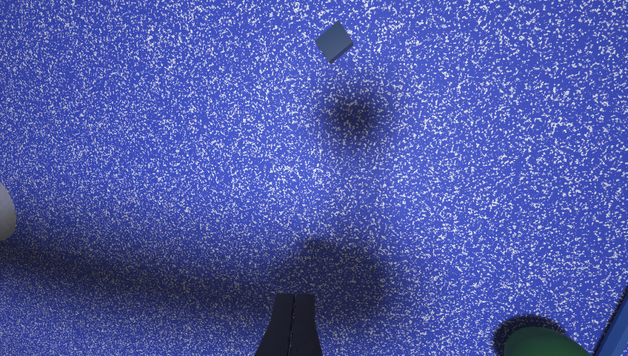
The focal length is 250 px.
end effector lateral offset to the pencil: Right: 8.9 in.
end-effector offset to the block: Right: 0.9 in, up: 5.6 in and forward: 3.1 in.
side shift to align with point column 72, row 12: Left: 7.9 in.
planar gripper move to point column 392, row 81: Right: 2.6 in and up: 4.6 in.
